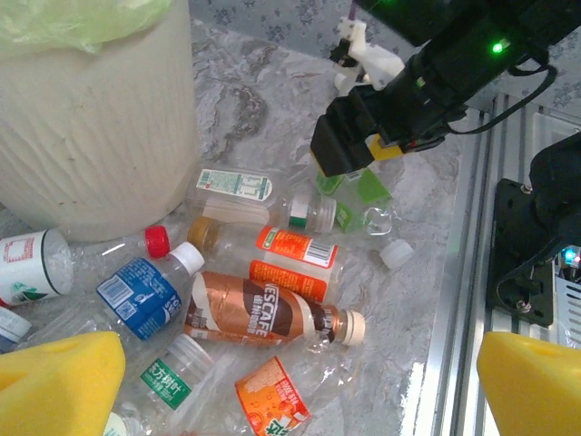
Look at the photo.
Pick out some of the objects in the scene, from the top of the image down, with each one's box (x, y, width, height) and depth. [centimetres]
- white trash bin: [0, 0, 200, 242], 27.6 cm
- clear bottle white label: [196, 169, 76, 33], 37.3 cm
- clear bottle white label: [289, 193, 22, 36], 39.2 cm
- clear bottle green label: [336, 203, 17, 28], 40.6 cm
- clear bottle red cap: [144, 225, 27, 34], 34.7 cm
- clear bottle orange label: [256, 226, 82, 43], 33.7 cm
- clear bottle white label: [0, 231, 59, 75], 30.1 cm
- clear bottle blue label: [97, 258, 85, 83], 29.7 cm
- clear bottle orange label: [250, 260, 78, 42], 33.0 cm
- brown Nescafe bottle: [185, 272, 180, 74], 30.0 cm
- clear bottle orange label: [235, 357, 75, 79], 26.8 cm
- clear bottle green label: [141, 359, 51, 51], 27.5 cm

